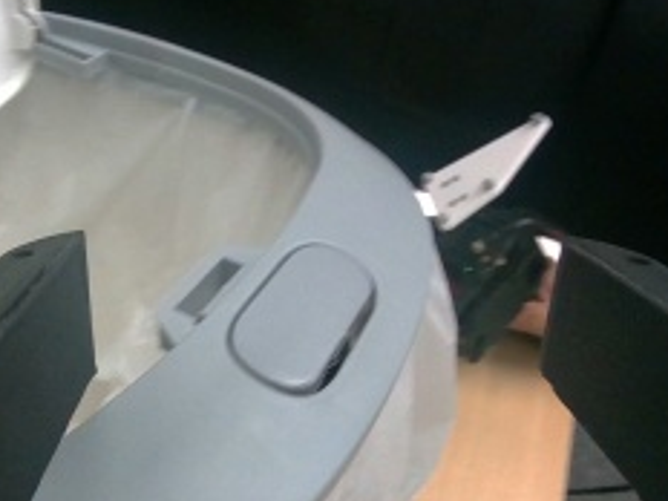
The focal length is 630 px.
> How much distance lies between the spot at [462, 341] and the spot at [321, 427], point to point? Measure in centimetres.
32.1 cm
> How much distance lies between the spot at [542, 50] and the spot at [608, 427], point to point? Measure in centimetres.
119.4 cm
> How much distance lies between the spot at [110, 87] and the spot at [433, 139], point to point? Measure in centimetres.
115.4 cm
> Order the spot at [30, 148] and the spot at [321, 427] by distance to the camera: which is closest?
The spot at [321, 427]
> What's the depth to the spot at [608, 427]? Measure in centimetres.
9.3 cm
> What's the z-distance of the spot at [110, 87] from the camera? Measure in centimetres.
22.0 cm
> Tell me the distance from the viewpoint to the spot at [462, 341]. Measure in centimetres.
41.8 cm
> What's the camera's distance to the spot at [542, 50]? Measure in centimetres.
117.2 cm
